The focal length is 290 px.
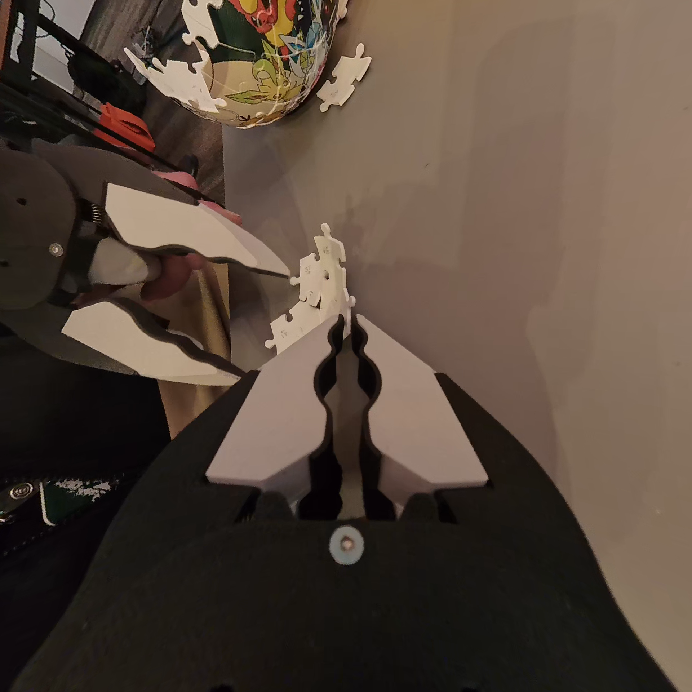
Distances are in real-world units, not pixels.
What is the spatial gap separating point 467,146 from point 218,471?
0.538ft

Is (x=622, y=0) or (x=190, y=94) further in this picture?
(x=190, y=94)

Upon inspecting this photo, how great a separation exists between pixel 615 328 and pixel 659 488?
2.01 inches

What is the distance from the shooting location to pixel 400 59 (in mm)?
162

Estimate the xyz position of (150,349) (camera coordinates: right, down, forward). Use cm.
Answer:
(-10.5, 0.2, 15.6)

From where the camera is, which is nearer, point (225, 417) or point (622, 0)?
point (225, 417)

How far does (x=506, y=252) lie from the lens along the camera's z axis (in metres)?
0.122

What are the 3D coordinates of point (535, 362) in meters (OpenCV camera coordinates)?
(0.073, 0.006, 0.112)

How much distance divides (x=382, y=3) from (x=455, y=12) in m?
0.057

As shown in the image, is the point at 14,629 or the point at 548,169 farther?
the point at 14,629

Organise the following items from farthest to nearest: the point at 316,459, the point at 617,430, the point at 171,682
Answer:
the point at 617,430
the point at 316,459
the point at 171,682

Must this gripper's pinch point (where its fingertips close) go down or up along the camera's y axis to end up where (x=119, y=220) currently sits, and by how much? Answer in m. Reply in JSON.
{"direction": "up", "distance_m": 0.047}

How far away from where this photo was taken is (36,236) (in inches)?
5.35

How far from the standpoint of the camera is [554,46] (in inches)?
4.68

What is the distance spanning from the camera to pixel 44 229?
136 millimetres

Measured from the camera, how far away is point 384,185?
0.523ft

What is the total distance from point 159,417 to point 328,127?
259mm

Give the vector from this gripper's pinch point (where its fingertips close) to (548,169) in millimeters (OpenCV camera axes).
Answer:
(80, -56, -36)

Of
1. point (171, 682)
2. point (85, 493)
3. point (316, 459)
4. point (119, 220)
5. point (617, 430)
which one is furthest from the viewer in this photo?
point (85, 493)

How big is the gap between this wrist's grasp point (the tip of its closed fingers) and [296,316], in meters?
0.043

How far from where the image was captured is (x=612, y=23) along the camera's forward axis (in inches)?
4.29

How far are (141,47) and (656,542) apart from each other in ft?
12.439

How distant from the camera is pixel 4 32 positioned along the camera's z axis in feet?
4.694

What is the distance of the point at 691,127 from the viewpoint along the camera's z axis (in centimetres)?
9.4

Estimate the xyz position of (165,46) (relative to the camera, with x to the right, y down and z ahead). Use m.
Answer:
(-1.344, -2.234, 2.167)

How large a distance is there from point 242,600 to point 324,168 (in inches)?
8.23

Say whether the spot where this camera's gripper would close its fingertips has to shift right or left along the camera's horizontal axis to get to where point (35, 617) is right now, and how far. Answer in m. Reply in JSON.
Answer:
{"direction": "left", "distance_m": 0.175}
